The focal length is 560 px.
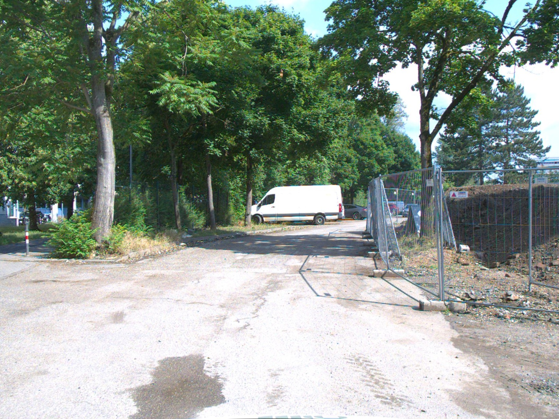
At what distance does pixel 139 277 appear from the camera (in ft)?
37.9

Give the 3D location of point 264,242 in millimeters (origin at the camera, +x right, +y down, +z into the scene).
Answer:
(-557, 1143, 20361)

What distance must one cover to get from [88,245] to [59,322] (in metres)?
7.91

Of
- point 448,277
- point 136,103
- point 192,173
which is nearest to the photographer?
point 448,277

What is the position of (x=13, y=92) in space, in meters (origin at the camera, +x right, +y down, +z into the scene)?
(-7.09, -2.97, 14.91)

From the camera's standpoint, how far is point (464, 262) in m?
13.4

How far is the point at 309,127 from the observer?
2884 centimetres

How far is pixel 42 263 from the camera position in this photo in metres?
14.1

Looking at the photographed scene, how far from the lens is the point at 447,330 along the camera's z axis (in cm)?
683

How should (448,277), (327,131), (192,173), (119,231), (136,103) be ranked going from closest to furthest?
(448,277), (119,231), (136,103), (327,131), (192,173)

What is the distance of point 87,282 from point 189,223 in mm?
14618

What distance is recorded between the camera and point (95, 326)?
280 inches

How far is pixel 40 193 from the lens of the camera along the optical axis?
2952 cm

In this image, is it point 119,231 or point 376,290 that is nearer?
point 376,290

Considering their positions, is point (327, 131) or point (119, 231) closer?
point (119, 231)

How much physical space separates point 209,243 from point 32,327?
12.6 meters

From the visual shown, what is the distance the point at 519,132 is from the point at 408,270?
66339mm

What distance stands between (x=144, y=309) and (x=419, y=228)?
34.3 ft

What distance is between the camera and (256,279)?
37.7 ft

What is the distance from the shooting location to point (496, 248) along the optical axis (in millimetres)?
13912

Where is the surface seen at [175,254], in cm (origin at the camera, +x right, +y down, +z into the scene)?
(-300, 122, 1617)

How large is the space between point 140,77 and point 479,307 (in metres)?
14.2

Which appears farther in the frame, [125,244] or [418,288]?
[125,244]
